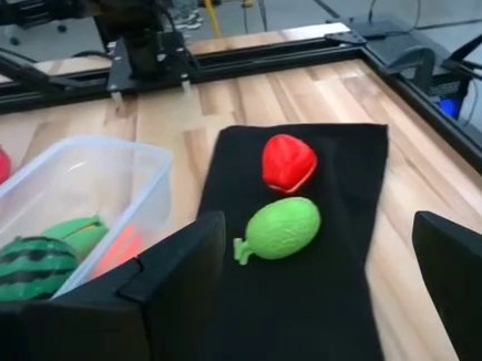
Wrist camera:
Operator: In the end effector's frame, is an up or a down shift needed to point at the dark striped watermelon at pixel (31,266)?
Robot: Down.
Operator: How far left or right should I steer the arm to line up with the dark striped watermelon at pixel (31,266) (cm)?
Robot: Left by 18.5 cm.
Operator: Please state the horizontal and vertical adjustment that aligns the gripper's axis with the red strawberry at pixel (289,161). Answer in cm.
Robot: Left by 1.3 cm; down by 7.2 cm.
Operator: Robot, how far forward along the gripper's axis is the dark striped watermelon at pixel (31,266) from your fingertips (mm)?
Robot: 105 mm.
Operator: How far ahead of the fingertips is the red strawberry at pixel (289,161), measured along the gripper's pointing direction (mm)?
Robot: 256 mm.
